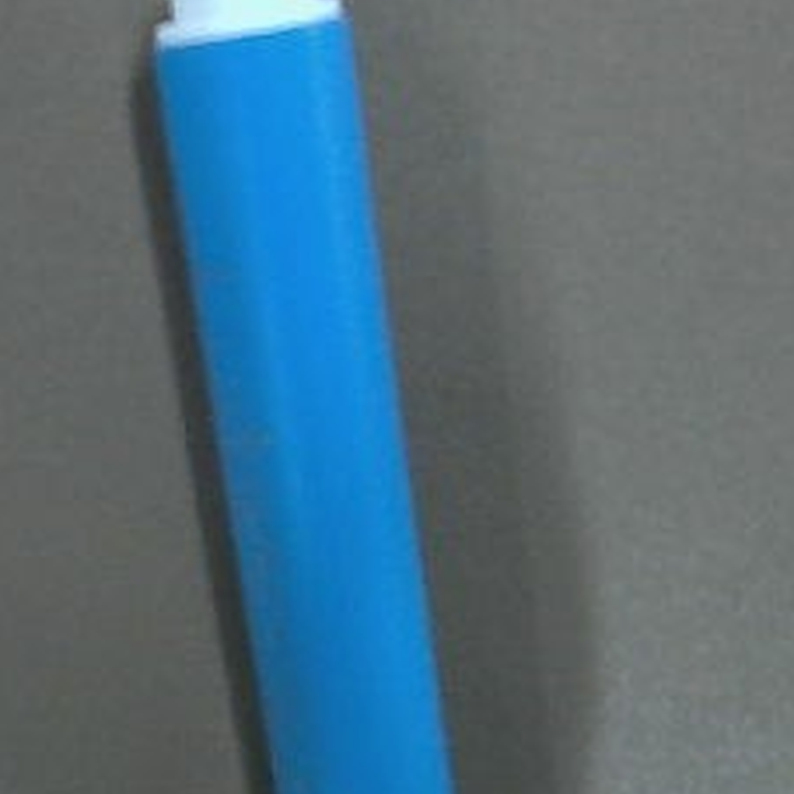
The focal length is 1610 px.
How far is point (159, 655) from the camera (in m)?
0.15
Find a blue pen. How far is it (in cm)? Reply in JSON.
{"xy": [250, 47], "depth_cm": 12.5}
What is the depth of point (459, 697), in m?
0.15
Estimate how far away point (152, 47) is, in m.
0.14
